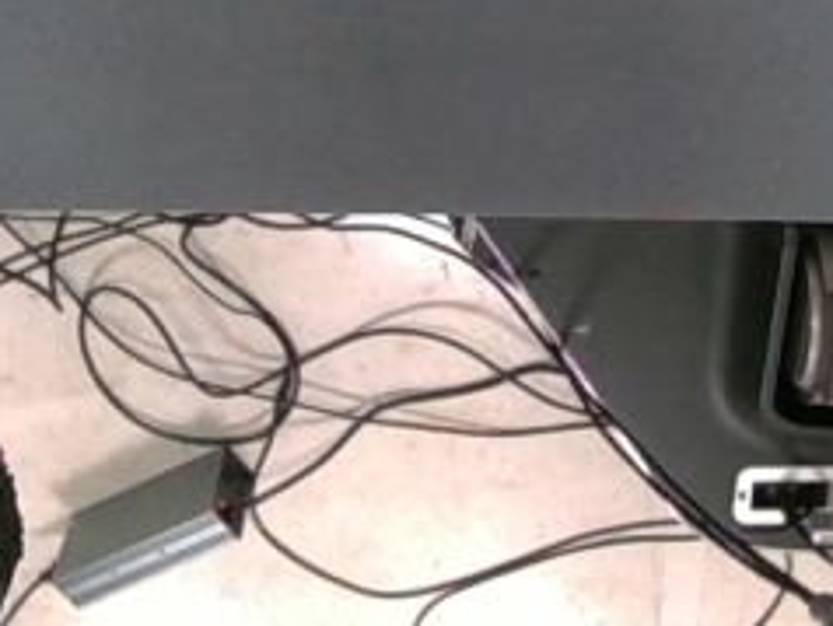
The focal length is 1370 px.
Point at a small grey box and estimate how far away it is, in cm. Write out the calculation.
Position in the image: (187, 508)
Endpoints: (54, 570), (255, 479)
Span in the image = sqrt((255 - 54)^2 + (570 - 479)^2) = 221 px
Actual span ≈ 23.9 cm
Distance = focal length * actual span / span in the image = 1370 * 23.9 / 221 = 148.2 cm
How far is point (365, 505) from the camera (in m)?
1.52
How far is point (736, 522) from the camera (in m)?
1.07
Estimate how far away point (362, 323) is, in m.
1.39
